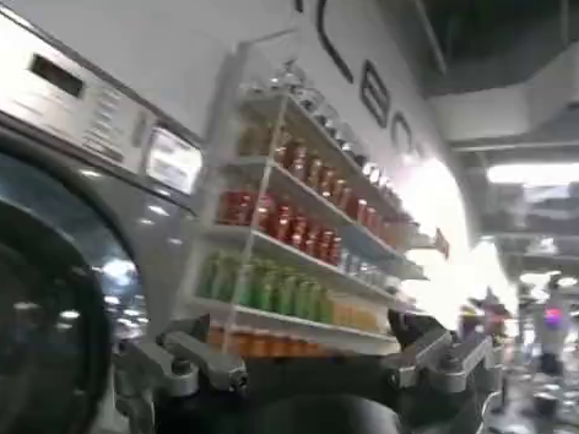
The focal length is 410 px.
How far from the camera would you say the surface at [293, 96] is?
187 cm

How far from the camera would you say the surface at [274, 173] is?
181 cm

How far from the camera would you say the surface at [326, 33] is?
286 cm

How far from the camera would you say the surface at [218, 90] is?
200 cm

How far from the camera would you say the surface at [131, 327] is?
64 cm

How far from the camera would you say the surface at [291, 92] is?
189 cm

